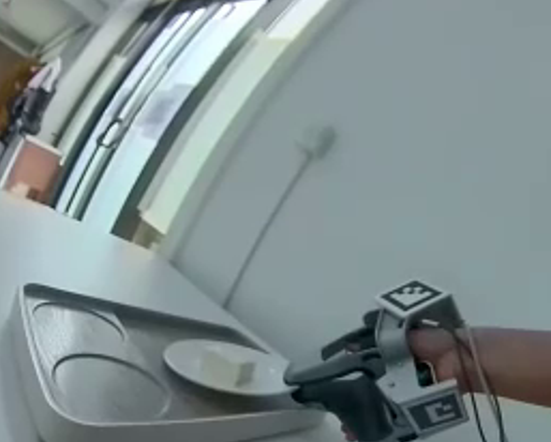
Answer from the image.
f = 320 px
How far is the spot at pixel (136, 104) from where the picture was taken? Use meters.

Approx. 2.570 meters.

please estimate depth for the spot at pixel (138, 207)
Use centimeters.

Approx. 202.7 centimeters.

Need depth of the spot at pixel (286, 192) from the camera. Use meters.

Approx. 0.953 meters.

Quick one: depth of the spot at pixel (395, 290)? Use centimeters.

Approx. 33.8 centimeters.

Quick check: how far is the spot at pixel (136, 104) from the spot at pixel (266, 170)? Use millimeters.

Approx. 1985 millimeters.

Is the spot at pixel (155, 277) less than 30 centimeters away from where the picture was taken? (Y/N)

N.

